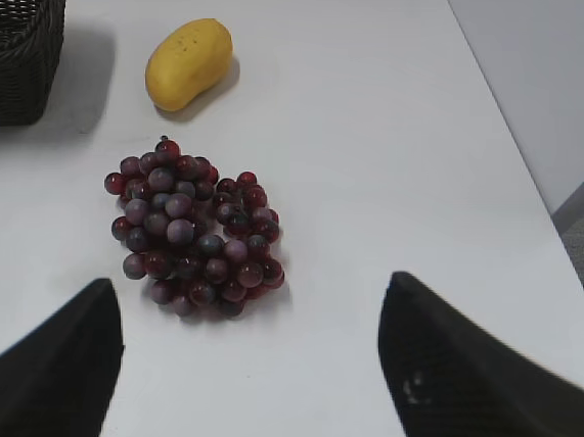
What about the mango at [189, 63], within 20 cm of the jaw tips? No.
